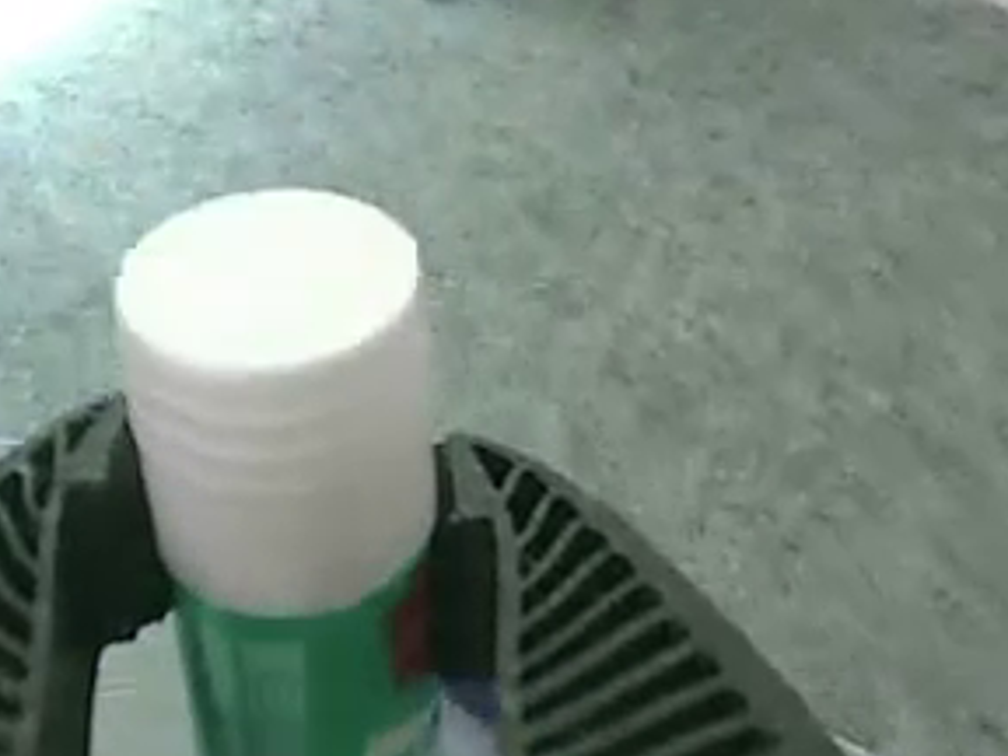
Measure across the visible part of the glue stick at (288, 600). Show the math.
True span ≈ 1.9 cm
Opposite edges: (175, 612), (422, 587)
Span in the image = √((422 - 175)² + (612 - 587)²) = 248 px
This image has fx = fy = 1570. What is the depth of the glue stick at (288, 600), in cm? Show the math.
Depth = focal length · true span / span in the image = 1570 · 1.9 / 248 = 12.0 cm
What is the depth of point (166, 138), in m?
0.458
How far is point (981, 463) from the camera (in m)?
0.370
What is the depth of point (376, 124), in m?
0.465
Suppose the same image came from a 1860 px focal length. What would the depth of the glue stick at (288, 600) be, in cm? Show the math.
Depth = focal length · true span / span in the image = 1860 · 1.9 / 248 = 14.2 cm
